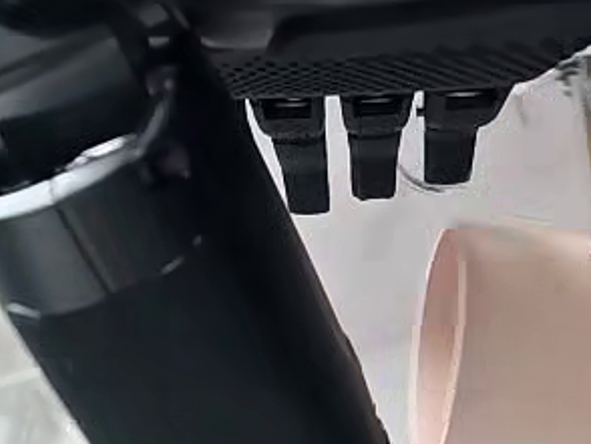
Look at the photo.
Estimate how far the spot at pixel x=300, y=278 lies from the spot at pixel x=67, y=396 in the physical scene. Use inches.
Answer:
Somewhere around 1.1 inches.
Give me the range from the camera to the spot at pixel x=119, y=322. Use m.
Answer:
0.060 metres from the camera.
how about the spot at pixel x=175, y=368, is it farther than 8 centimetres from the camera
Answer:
No.
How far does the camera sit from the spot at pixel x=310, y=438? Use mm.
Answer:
Maybe 69 millimetres.
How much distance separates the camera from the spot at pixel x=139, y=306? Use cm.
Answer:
The spot at pixel x=139, y=306 sits about 6.0 centimetres away.
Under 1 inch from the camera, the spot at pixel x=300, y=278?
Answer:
No.
